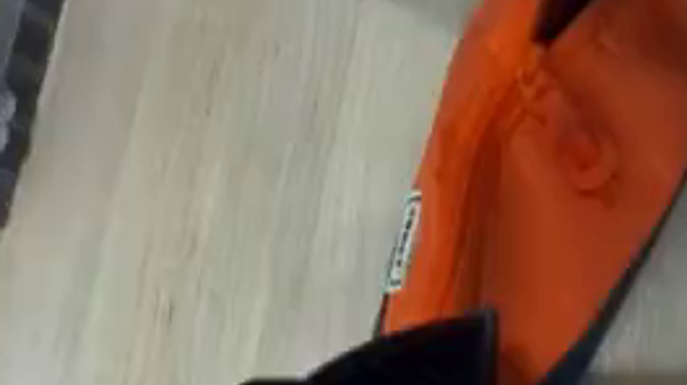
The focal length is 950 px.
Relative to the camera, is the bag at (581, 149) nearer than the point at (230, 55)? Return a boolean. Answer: True
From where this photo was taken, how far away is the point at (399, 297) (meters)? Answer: It's about 0.322 meters away.
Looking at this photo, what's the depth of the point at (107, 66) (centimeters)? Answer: 45.1 centimeters, roughly.
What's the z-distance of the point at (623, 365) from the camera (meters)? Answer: That's 0.351 meters.
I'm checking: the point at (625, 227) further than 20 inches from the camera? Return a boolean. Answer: False
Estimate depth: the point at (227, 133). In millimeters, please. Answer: It's about 425 millimeters away.
